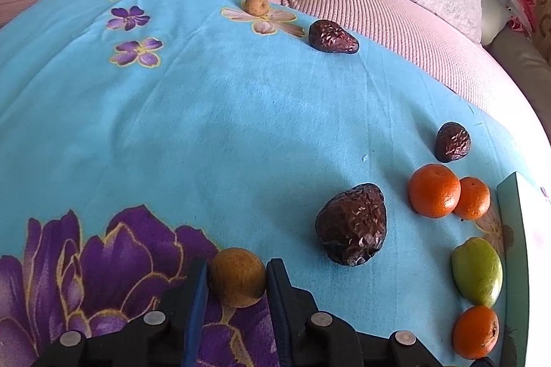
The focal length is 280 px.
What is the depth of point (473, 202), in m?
0.153
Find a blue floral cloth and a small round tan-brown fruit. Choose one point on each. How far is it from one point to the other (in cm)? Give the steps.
Blue floral cloth: at (147, 127), depth ≈ 15.5 cm
Small round tan-brown fruit: at (237, 276), depth ≈ 11.0 cm
Difference across the image ≈ 8.9 cm
Depth difference = 15.5 − 11.0 = 4.5 cm
Distance = √(difference across the image² + depth difference²) = √(8.9² + 4.5²) = 10.0 cm
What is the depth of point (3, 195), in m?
0.115
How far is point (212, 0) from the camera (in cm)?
24.9
